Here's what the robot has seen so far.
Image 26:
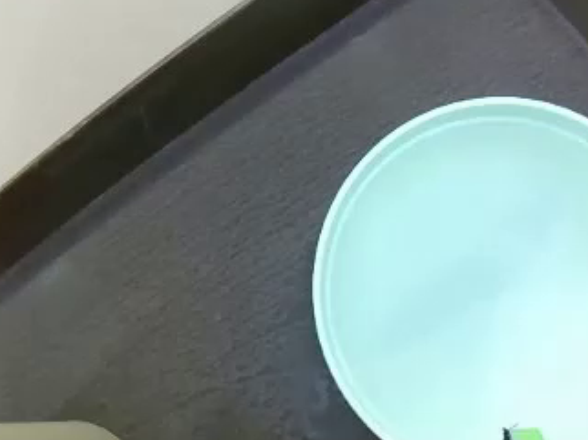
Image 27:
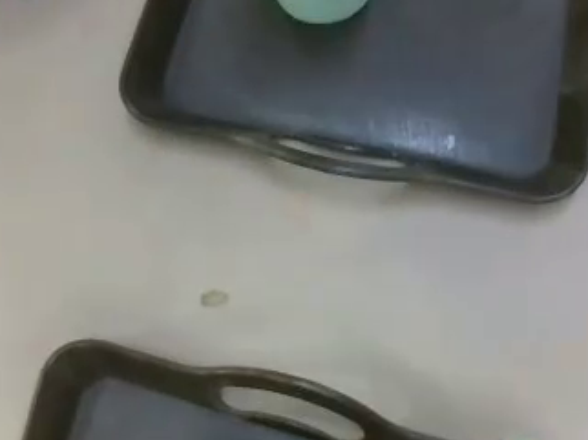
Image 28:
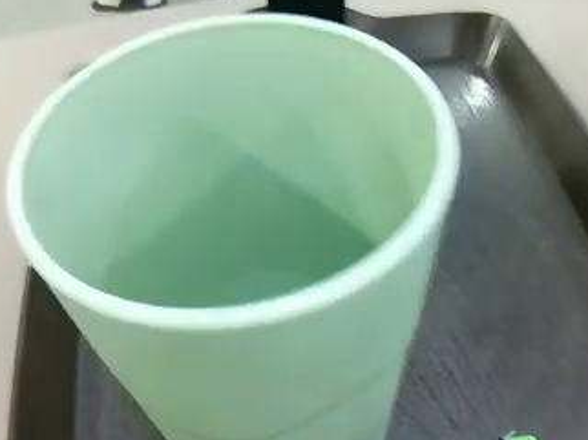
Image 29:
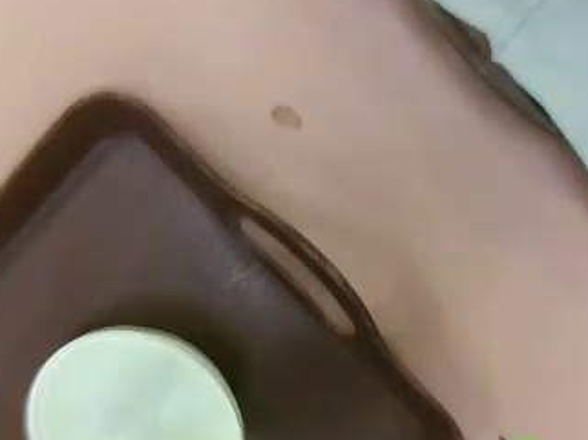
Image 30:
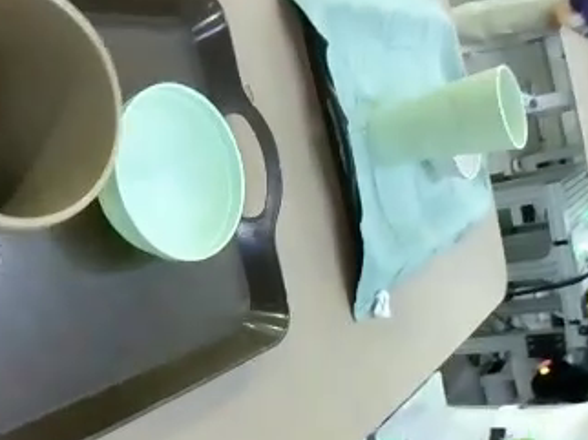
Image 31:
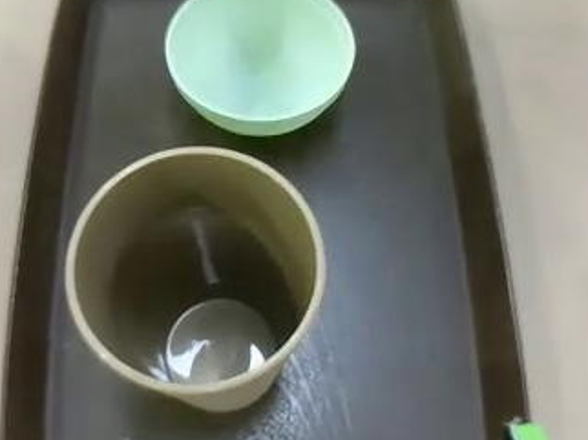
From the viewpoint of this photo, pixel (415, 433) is 35.5cm away.
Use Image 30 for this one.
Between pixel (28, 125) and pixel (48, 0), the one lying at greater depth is pixel (28, 125).
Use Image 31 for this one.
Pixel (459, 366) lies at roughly 37.2cm from the camera.
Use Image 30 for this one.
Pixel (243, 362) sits 47.5cm from the camera.
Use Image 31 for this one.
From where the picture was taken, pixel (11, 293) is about 34.8cm away.
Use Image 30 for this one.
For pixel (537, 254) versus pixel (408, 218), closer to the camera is pixel (408, 218).
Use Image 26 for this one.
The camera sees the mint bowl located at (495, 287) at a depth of 21.0cm.
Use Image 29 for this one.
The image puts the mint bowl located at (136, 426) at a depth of 32.7cm.
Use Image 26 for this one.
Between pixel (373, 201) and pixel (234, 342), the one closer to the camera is pixel (373, 201).
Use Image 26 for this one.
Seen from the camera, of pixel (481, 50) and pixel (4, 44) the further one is pixel (4, 44).
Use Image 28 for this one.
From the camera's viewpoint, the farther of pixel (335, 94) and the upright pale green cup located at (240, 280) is the upright pale green cup located at (240, 280).
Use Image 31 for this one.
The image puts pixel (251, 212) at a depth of 26.6cm.
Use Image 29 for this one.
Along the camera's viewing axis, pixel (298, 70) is 33.4cm out.
